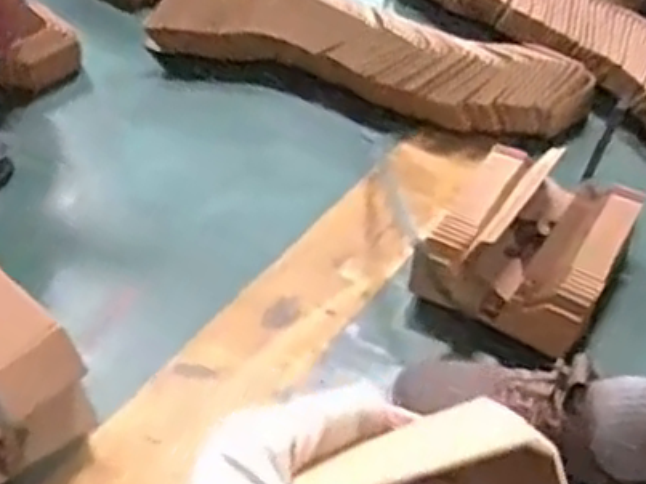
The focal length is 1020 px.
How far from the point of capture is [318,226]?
109.5cm

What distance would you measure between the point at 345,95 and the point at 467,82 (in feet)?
0.507

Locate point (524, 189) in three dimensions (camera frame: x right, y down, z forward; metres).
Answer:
(0.196, -0.051, 0.997)

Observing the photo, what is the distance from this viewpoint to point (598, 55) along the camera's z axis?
1.249 metres

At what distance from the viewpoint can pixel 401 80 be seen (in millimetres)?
1208

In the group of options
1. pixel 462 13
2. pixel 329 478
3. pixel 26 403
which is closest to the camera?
pixel 329 478

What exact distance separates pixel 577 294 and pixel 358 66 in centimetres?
41.9

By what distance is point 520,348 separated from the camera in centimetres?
100.5

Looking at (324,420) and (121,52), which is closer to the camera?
(324,420)

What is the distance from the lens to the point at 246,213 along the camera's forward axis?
111.9cm

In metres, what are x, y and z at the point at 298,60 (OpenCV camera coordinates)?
(-0.029, -0.220, 1.234)

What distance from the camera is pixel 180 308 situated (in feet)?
3.406

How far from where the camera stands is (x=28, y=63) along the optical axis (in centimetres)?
120.2

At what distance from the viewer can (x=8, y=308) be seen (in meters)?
0.803

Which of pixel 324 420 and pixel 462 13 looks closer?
pixel 324 420

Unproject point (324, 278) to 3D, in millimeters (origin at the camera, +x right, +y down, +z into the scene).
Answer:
(2, 37, 1039)

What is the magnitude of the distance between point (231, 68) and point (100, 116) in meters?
0.173

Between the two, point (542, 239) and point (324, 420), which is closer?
point (324, 420)

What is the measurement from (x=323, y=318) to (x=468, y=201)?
20.3 cm

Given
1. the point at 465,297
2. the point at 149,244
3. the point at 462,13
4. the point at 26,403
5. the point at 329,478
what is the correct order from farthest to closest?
the point at 462,13 > the point at 149,244 > the point at 465,297 > the point at 26,403 > the point at 329,478

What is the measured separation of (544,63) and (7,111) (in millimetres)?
640

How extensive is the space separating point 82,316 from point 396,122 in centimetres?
45.4

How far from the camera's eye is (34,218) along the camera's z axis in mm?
1106
